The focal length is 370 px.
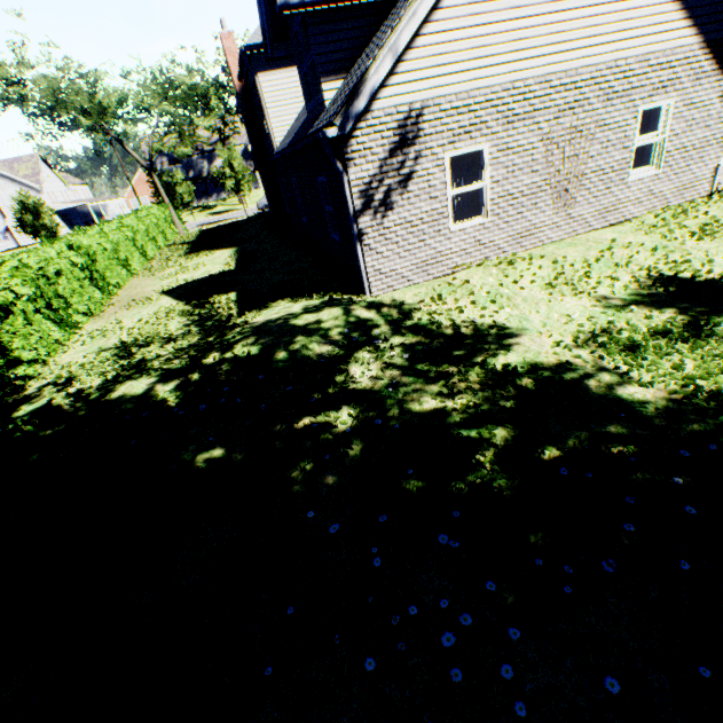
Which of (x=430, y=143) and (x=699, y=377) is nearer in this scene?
(x=699, y=377)

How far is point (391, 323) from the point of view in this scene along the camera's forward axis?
6.79 meters

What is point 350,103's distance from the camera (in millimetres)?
6260

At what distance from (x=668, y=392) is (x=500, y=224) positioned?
574cm

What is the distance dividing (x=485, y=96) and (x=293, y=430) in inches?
294

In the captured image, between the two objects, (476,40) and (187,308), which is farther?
(187,308)

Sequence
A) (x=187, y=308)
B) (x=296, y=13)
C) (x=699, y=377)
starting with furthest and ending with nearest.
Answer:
(x=187, y=308) > (x=296, y=13) > (x=699, y=377)

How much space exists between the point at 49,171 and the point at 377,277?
74893mm

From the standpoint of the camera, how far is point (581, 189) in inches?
350

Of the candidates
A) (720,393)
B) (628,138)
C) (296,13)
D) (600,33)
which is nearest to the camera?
(720,393)

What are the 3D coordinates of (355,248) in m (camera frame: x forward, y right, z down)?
(7.93, -0.12, -2.45)

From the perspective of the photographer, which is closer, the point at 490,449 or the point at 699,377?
the point at 490,449

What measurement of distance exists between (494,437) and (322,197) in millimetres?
8352

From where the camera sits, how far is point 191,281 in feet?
46.6

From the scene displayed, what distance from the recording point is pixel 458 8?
6569 millimetres

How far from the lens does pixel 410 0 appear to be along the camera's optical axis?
5.91 metres

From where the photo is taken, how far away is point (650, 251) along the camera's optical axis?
297 inches

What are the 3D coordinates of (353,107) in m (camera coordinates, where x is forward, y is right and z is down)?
(6.37, -0.14, -4.42)

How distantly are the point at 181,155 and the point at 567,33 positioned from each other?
99.4 feet

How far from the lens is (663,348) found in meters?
4.91

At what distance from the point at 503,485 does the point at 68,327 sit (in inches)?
527

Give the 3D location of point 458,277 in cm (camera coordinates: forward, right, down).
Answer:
(774, 206, -177)

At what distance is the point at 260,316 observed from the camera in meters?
8.71
